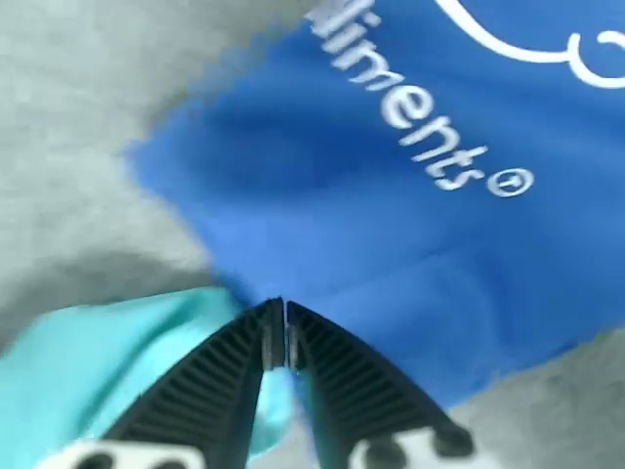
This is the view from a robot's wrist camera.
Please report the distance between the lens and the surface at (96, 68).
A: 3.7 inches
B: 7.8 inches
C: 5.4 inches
C
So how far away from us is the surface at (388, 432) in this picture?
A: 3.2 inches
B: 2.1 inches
A
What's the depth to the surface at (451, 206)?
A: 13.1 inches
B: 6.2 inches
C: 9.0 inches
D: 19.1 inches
B
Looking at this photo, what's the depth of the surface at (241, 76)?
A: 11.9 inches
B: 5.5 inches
B
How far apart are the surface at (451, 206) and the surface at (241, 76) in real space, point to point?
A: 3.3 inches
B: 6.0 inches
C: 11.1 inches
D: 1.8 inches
A
